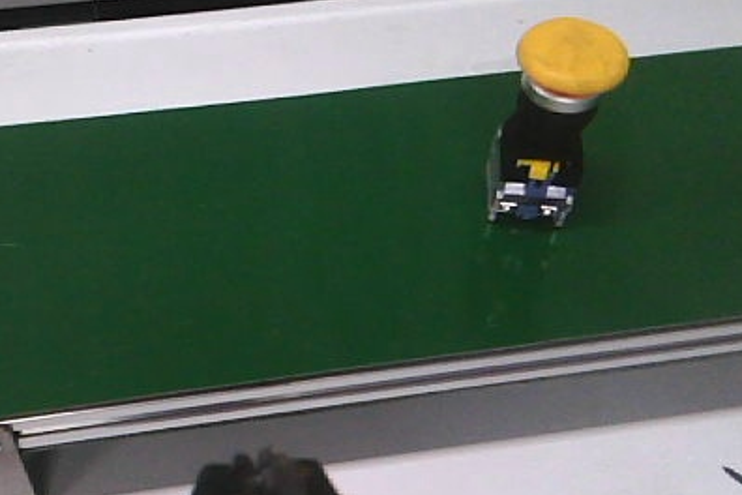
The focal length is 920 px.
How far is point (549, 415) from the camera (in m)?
0.40
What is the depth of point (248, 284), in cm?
35.3
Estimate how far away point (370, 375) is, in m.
0.33
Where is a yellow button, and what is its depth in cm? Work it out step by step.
Location: (572, 55)
Edge pixels: (518, 57), (628, 57)
Span in the image = 628 - 518 = 110 px
Physical span ~ 3.7 cm
Distance from the camera = focal length * physical span / span in the image = 920 * 3.7 / 110 = 30.9 cm
